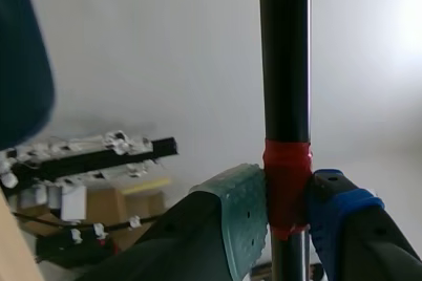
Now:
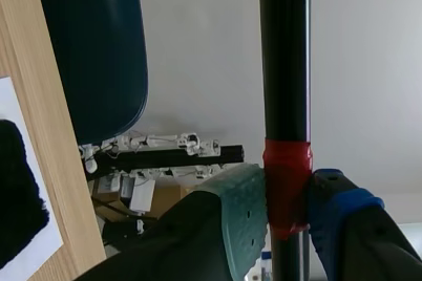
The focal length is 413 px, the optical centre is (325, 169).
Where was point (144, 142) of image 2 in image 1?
[66, 147]
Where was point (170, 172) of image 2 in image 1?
[101, 175]
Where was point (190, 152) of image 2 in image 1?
[119, 151]
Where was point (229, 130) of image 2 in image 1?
[158, 123]
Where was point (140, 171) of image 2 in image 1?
[66, 178]
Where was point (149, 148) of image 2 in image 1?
[73, 153]
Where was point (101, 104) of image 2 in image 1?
[3, 109]
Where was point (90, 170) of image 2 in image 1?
[9, 184]
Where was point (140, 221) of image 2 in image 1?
[75, 230]
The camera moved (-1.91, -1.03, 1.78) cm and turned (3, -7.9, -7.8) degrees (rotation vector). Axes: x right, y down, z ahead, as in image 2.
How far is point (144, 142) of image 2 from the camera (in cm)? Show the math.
Match in image 1: (66, 147)
Lens distortion: too large to triangulate
Depth ≈ 181.7 cm
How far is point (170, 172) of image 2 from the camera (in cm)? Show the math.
Match in image 1: (101, 175)
Lens distortion: small
With the camera's turn undone = (101, 175) rotated by (-3, 7.9, 7.8) degrees = (170, 171)
Shift in y = 171 - 172 = -1 px, too small to triangulate
Depth ≈ 206.1 cm
